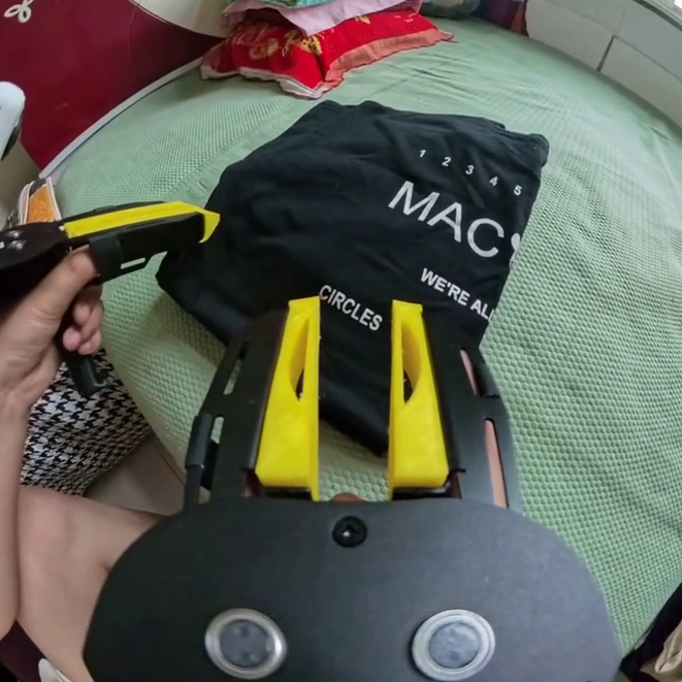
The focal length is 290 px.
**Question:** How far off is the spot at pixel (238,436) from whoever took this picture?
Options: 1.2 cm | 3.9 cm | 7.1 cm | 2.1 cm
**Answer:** 7.1 cm

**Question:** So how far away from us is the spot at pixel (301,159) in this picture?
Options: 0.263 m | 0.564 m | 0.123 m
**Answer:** 0.263 m

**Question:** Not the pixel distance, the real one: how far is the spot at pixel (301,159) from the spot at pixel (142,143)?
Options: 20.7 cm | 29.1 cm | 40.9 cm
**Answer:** 40.9 cm

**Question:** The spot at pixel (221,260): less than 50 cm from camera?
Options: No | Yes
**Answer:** Yes

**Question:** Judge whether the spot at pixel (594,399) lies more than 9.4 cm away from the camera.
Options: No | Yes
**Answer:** Yes

